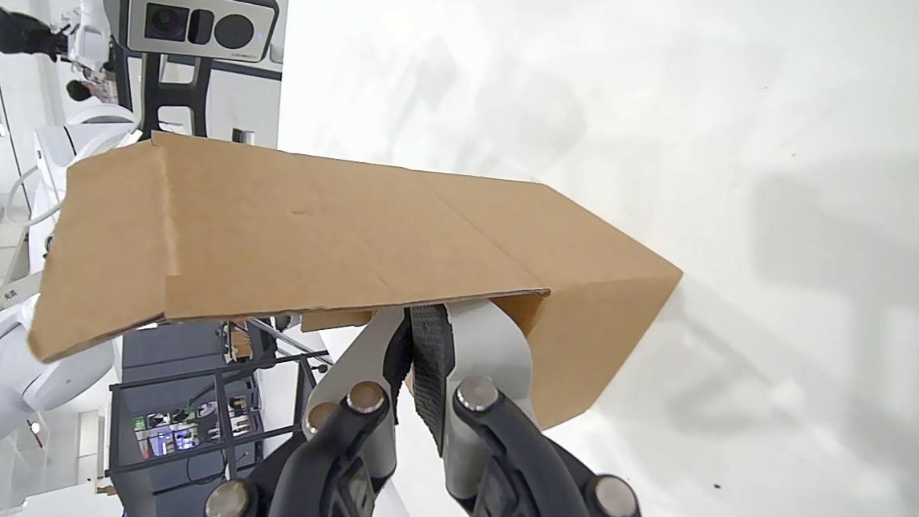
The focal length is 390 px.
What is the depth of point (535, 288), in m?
0.10
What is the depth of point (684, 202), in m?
0.14
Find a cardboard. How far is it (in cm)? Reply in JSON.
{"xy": [175, 228], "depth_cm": 7.6}
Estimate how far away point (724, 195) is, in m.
0.13
